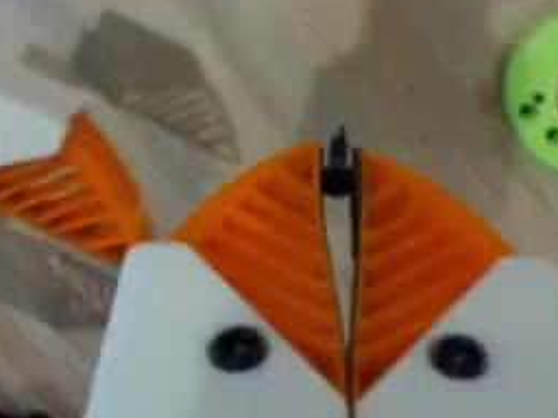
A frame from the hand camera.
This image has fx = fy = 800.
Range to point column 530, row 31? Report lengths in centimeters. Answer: 39.7 centimeters
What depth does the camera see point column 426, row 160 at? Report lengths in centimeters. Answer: 43.4 centimeters
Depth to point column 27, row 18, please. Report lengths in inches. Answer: 16.8 inches
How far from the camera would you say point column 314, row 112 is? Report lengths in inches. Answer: 16.9 inches
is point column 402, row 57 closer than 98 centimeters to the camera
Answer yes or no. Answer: yes
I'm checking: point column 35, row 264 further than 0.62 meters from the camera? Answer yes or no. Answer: no
